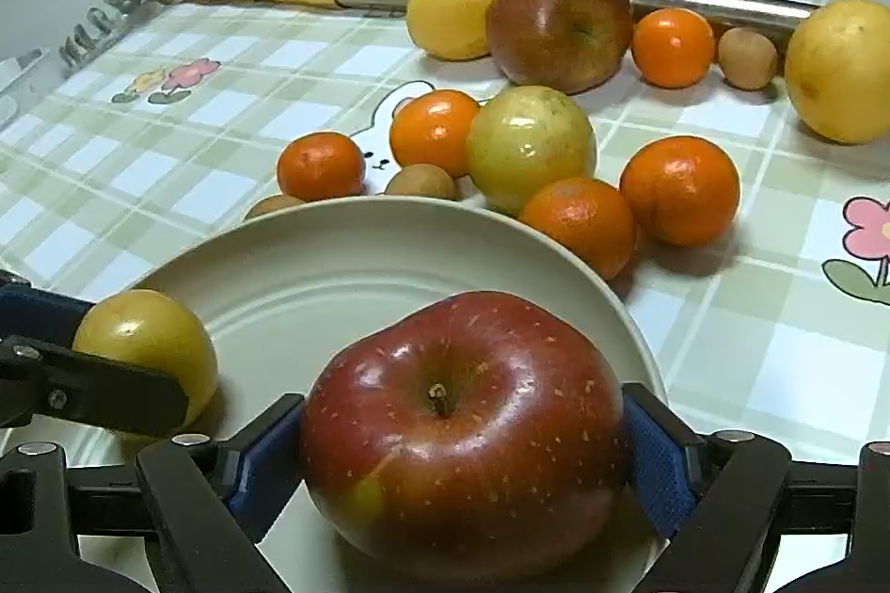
width of the apple at [467, 451] in scene	2.2 inches
